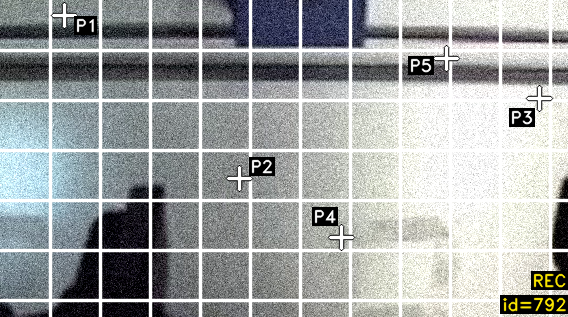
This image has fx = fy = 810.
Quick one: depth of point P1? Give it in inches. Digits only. 20.1
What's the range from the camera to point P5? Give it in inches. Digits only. 21.6
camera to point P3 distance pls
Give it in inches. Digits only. 21.9
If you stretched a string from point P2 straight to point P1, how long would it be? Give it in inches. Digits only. 6.4
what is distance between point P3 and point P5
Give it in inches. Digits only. 3.0
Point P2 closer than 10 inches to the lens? no
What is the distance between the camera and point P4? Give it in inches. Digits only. 23.4
